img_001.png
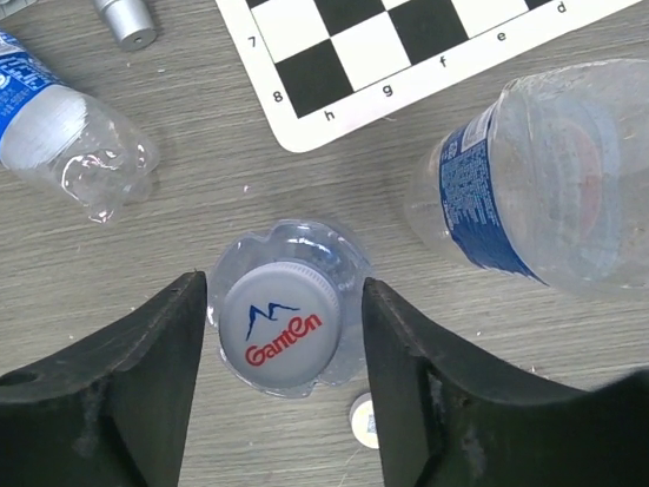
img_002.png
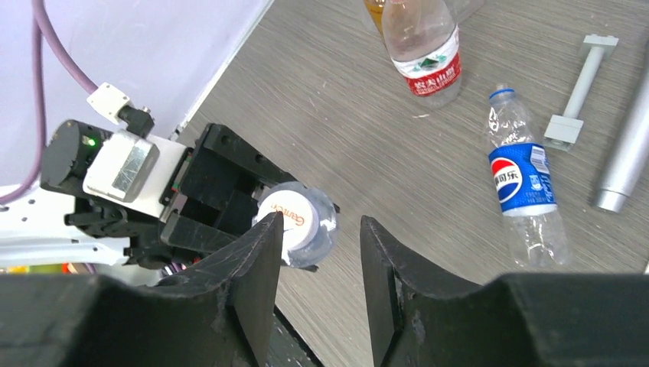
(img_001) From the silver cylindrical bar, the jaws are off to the right as seen in the photo.
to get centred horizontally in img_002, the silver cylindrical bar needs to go left.
